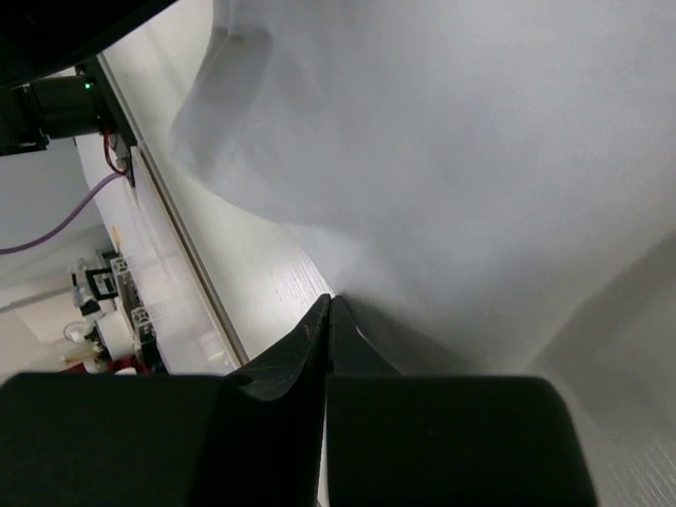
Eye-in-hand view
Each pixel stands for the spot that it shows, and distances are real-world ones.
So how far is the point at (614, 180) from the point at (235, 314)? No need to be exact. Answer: ~292 mm.
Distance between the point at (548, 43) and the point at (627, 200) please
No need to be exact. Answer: ~35 mm.
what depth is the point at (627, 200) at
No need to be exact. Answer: ~80 mm.
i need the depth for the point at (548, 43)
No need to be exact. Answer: ~84 mm.
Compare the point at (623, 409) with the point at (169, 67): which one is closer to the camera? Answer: The point at (623, 409).
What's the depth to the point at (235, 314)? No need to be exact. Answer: ~328 mm.
